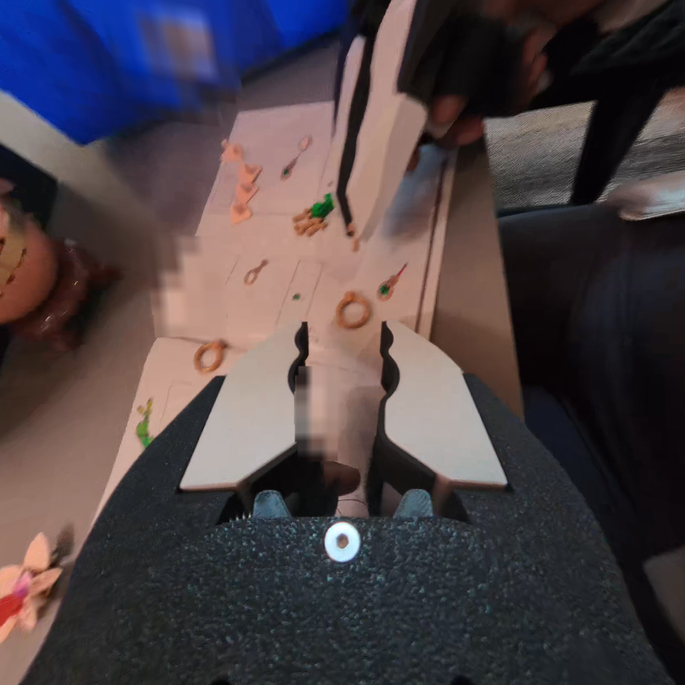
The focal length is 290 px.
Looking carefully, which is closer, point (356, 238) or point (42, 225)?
point (356, 238)

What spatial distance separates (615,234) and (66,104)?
0.45 metres

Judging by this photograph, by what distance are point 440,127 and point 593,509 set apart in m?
0.27

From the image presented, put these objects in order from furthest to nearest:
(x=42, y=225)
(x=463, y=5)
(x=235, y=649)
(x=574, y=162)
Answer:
(x=574, y=162)
(x=42, y=225)
(x=463, y=5)
(x=235, y=649)

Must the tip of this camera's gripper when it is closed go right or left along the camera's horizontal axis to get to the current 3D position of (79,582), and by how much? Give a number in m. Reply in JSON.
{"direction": "left", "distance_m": 0.045}

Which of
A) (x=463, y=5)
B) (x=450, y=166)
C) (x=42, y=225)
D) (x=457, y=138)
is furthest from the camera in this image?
(x=42, y=225)

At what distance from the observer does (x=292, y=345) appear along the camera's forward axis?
108 mm

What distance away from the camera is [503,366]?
0.14 metres

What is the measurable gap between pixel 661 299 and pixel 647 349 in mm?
34

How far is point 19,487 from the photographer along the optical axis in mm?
191

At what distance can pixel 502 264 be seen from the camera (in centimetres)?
15.4

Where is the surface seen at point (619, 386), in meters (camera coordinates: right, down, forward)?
(0.194, 0.031, 0.202)

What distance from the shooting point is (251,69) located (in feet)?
0.77

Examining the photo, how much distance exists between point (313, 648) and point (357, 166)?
0.15 m

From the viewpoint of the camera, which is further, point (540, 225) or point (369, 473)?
point (540, 225)

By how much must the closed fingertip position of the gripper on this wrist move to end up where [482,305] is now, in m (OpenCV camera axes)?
(0.073, -0.011, 0.007)

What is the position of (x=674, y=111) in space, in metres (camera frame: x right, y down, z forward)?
(0.974, -0.678, 0.844)

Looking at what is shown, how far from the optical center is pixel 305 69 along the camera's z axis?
0.758ft

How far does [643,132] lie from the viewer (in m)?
0.85

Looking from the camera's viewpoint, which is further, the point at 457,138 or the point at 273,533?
the point at 457,138

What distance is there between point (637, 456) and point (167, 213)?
38.4 cm

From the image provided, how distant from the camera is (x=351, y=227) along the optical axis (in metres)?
0.14

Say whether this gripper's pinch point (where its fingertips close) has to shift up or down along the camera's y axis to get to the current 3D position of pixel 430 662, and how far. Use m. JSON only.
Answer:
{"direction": "down", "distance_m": 0.051}

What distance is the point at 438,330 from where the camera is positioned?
0.502 ft

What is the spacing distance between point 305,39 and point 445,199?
0.592 feet

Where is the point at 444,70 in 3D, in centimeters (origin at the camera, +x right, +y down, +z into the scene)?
(3.9, -10.4, 11.0)

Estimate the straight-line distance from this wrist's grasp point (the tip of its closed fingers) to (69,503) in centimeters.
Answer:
20.5
